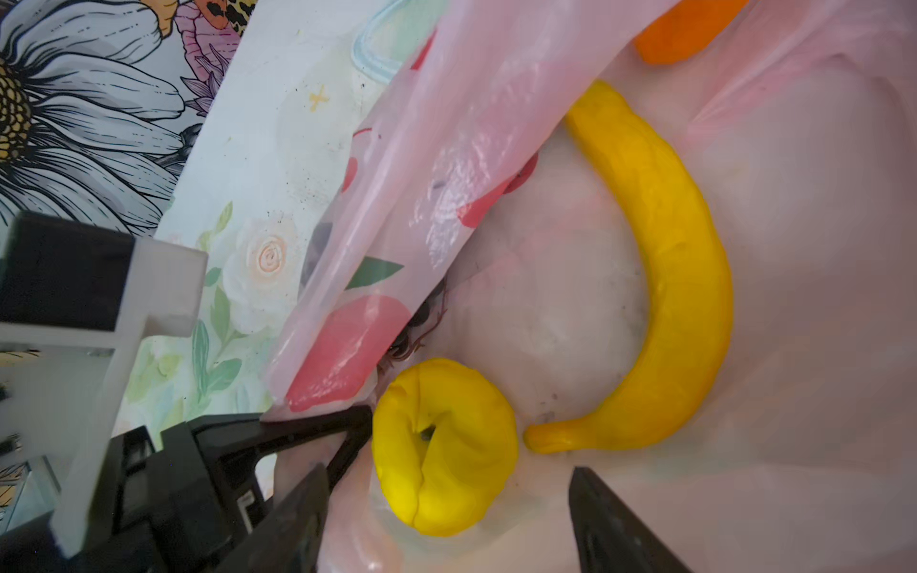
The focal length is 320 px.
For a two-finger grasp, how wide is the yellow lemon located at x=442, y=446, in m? About 0.064 m, judging by the image.
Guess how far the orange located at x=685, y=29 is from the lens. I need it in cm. Around 14.5 cm.
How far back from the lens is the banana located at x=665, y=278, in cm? The camera is 13.2 cm from the banana located at x=665, y=278.
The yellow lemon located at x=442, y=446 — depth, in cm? 13.7 cm, roughly.
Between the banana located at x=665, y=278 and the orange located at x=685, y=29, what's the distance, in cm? Around 10.8 cm, point to point.
